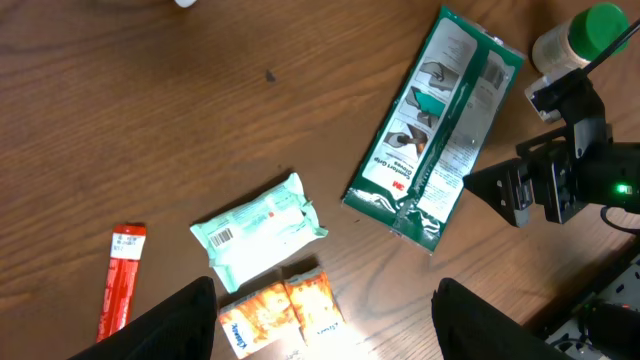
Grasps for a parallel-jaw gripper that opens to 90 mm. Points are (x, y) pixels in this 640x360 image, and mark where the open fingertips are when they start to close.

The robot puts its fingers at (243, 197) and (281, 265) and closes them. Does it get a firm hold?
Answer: Yes

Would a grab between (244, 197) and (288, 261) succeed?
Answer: Yes

